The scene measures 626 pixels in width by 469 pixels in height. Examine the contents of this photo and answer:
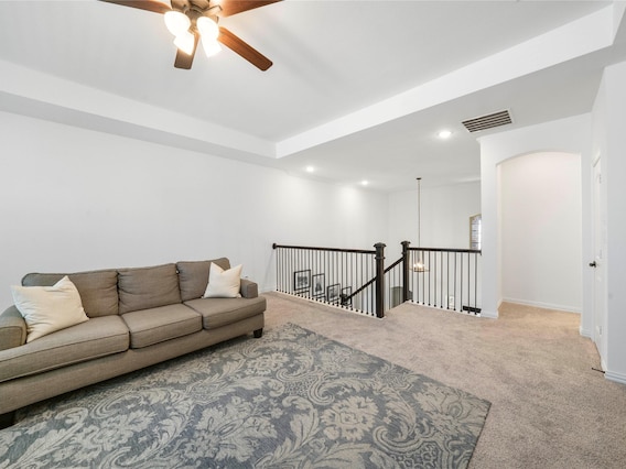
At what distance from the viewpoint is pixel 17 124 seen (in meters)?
3.04

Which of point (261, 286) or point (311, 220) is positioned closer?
point (261, 286)

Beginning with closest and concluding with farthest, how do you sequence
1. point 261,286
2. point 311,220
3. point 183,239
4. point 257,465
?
point 257,465
point 183,239
point 261,286
point 311,220

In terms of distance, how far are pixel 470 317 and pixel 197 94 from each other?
4.67 metres

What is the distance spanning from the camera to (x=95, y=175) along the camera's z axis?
3519mm

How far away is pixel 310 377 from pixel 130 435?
4.26 ft

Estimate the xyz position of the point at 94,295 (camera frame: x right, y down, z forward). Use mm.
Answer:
(-2175, 606, 2619)

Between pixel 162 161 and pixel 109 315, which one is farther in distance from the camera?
pixel 162 161

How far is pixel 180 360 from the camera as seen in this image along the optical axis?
104 inches

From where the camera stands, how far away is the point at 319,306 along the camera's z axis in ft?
14.4

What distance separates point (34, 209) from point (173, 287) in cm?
190

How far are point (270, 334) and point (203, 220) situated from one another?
94.8 inches

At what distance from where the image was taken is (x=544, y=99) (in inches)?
109

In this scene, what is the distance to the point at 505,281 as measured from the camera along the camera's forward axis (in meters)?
4.63

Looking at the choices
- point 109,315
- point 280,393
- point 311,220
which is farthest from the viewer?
point 311,220

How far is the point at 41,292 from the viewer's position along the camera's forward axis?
222 centimetres

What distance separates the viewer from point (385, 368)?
7.92ft

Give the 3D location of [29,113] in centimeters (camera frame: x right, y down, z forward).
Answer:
(-326, -139, 303)

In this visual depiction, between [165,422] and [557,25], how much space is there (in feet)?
13.9

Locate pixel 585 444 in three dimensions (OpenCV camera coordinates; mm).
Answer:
(1632, 1254, 1525)

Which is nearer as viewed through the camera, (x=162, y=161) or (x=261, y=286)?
(x=162, y=161)

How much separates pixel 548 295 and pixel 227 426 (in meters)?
5.11

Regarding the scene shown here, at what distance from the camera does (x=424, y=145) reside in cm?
438
